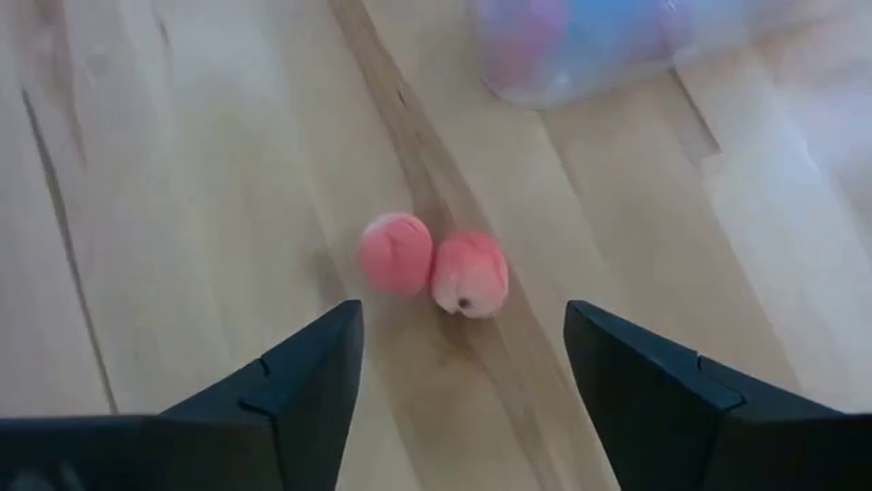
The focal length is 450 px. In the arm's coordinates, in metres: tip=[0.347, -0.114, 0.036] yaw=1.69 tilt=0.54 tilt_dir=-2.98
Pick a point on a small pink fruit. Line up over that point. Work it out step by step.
Small pink fruit: pixel (470, 272)
Going straight down, the gripper lands at: (472, 322)
Gap right in the picture ≈ -0.001 m
Gap up in the picture ≈ 0.014 m
Picture right, in the arm's axes = (cos(yaw), sin(yaw)) = (cos(1.69), sin(1.69)) = (-0.119, 0.993)
Picture up, in the arm's axes = (-sin(yaw), cos(yaw)) = (-0.993, -0.119)
Move = gap right × picture right + gap up × picture up = -0.001 × (-0.119, 0.993) + 0.014 × (-0.993, -0.119) = (-0.014, -0.003) m
Target = tip + move = (0.347, -0.114) + (-0.014, -0.003) = (0.333, -0.117) m
Length of the move = √((-0.014)² + (-0.003)²) = 0.014 m
Lined up before moving (within 0.02 m)? 0.014 < 0.02, so yes
